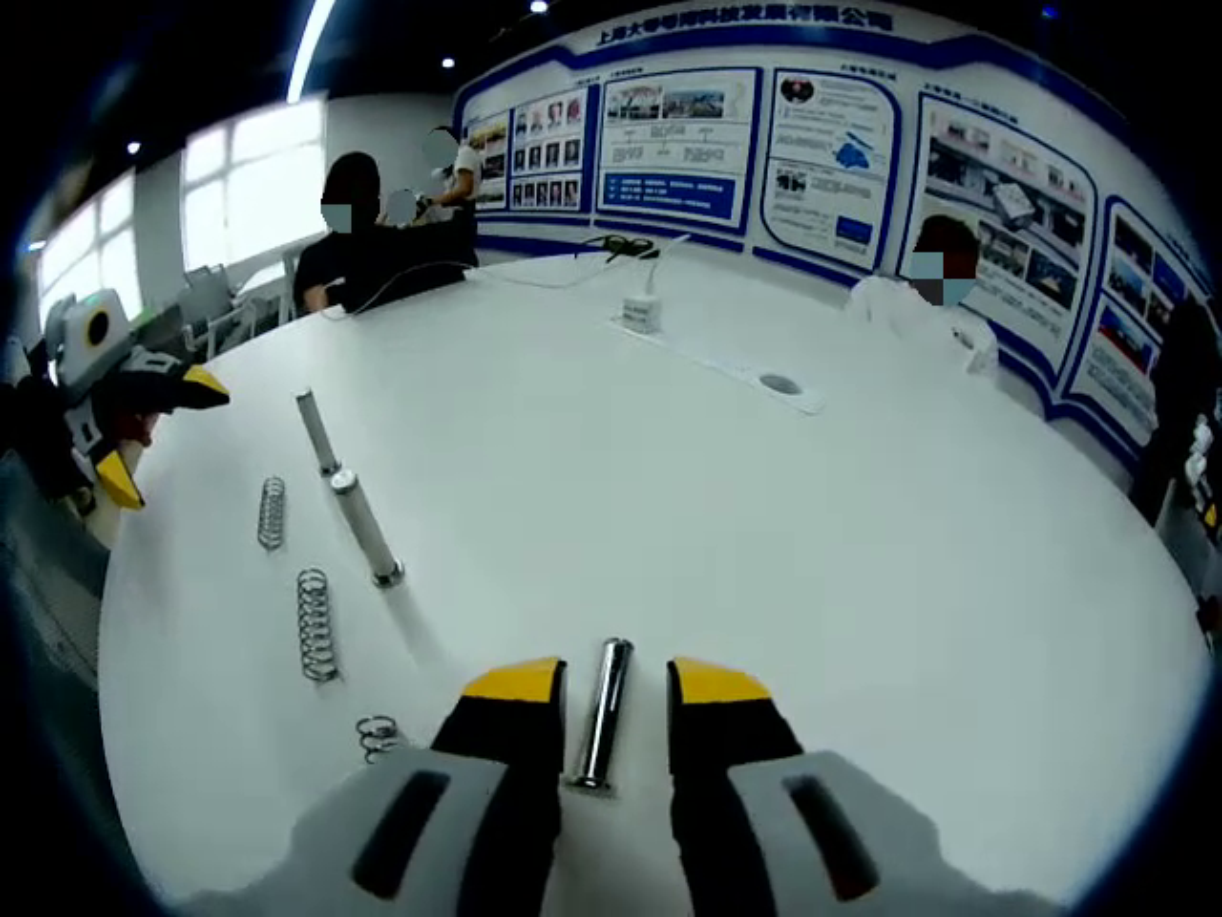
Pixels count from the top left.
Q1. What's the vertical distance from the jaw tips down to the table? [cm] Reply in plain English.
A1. The tips are 1.7 cm up.

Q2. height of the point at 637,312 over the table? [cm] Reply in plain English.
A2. Its height is 2.6 cm.

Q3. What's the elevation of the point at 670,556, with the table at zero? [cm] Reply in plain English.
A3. Its height is 0.0 cm.

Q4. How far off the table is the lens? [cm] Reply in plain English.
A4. It's 14.3 cm up.

